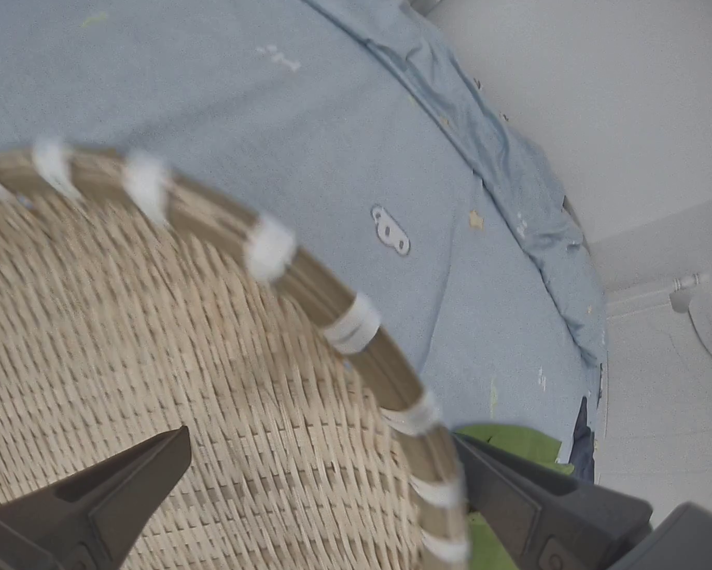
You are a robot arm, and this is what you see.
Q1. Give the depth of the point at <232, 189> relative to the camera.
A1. Around 164 millimeters.

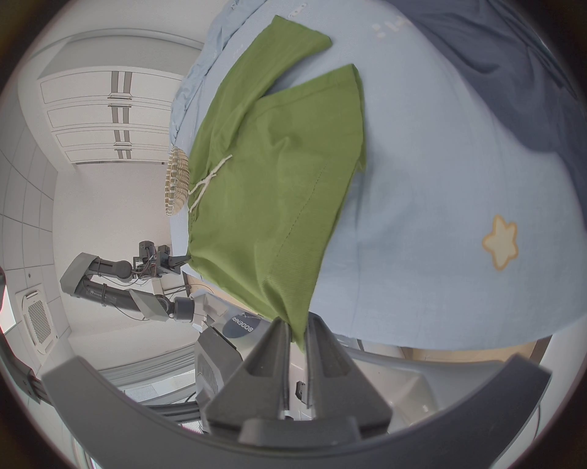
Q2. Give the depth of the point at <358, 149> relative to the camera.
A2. Around 122 millimeters.

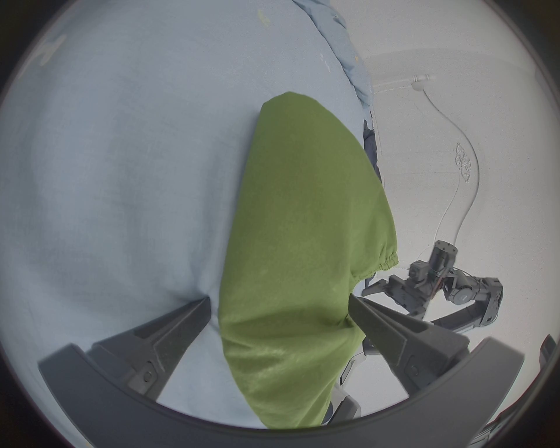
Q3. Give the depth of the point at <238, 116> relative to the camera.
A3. Around 83 millimeters.

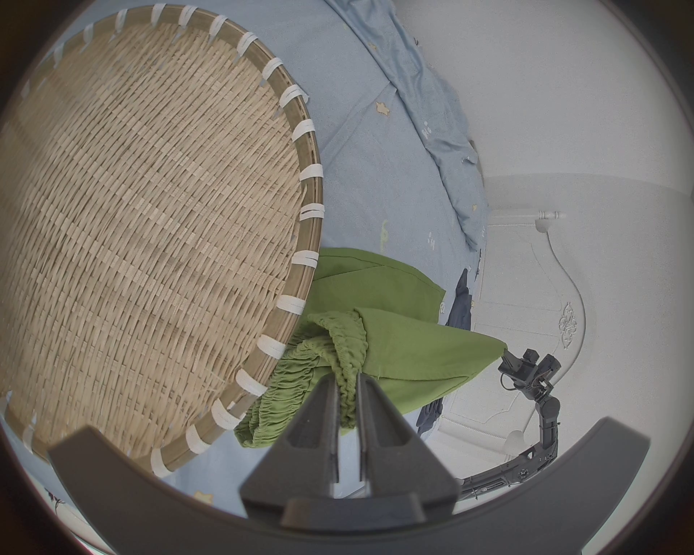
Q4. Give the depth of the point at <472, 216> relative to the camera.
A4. Around 611 millimeters.

